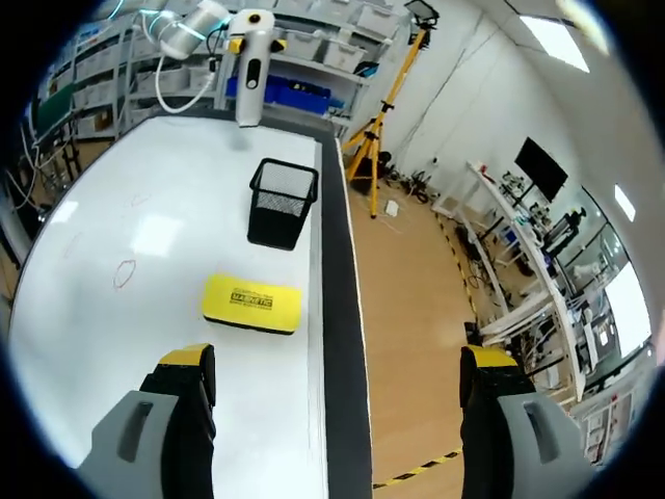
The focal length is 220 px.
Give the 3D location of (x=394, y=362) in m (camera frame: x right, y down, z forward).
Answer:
(0.316, 0.605, 1.095)

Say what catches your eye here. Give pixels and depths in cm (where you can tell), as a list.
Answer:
- mesh holder (282, 203)
- eraser (251, 301): 21.6 cm

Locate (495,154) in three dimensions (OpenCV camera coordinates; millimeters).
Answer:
(2211, -1404, 2259)

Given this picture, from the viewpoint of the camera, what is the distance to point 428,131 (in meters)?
2.121

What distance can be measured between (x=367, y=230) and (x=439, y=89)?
1.836 meters

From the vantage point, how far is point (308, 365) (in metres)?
0.221

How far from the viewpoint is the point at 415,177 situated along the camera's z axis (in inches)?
102.75

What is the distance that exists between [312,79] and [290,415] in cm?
237.8

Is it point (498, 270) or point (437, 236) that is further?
point (498, 270)

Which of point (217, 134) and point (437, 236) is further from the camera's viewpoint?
point (437, 236)

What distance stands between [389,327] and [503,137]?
2946 millimetres

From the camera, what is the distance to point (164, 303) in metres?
0.193

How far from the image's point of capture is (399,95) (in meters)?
1.803

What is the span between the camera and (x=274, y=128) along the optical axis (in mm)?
550

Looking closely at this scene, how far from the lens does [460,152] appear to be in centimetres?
230.4

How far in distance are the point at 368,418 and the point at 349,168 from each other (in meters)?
1.887

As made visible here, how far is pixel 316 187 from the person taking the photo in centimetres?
25.7

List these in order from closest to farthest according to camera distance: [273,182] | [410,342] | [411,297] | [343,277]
[273,182] < [343,277] < [410,342] < [411,297]
